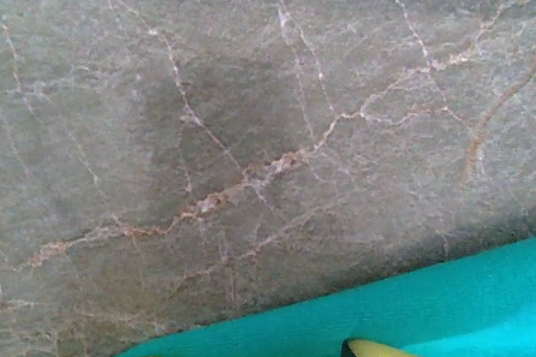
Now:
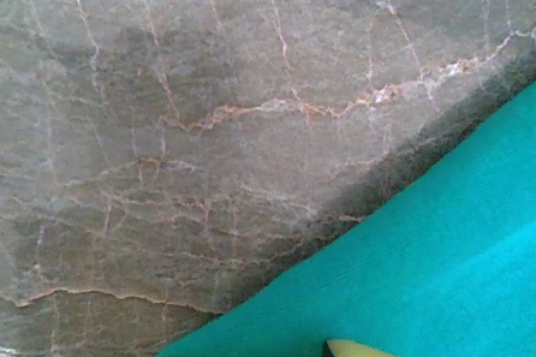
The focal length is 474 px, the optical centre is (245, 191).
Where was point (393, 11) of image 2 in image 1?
[200, 122]
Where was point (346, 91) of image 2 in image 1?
[168, 208]
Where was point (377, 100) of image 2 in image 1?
[203, 210]
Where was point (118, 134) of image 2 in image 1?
out of view
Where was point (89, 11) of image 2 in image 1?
out of view
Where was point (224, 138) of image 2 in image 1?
[55, 272]
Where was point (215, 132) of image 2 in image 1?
[46, 268]
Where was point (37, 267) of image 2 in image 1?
out of view
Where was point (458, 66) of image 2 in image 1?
[284, 161]
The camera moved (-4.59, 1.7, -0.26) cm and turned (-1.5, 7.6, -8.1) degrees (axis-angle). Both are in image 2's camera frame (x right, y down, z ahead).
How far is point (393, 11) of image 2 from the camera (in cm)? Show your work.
Match in image 1: (200, 122)
Lens distortion: small
Corrected for the turn = (200, 122) rotated by (1.5, -7.6, 8.1) degrees = (147, 97)
Disparity in x = 147 − 393 = -246 px
Pixels from centre = 147 − 245 = -98 px
Depth = (focal length × move right − pixels from centre × move ahead) ÷ disparity = (474 × (-4.59) − (-98) × (-0.26)) ÷ (-246) = (-2175.66 − 25.48) ÷ (-246) = -2201.14 ÷ (-246) = 8.9 cm
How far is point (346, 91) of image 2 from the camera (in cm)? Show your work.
Match in image 1: (168, 208)
Lens distortion: small
Corrected for the turn = (168, 208) rotated by (1.5, -7.6, 8.1) degrees = (101, 180)
Disparity in x = 101 − 346 = -245 px
Pixels from centre = 101 − 245 = -144 px
Depth = (focal length × move right − pixels from centre × move ahead) ÷ disparity = (474 × (-4.59) − (-144) × (-0.26)) ÷ (-245) = (-2175.66 − 37.44) ÷ (-245) = -2213.1 ÷ (-245) = 9.0 cm
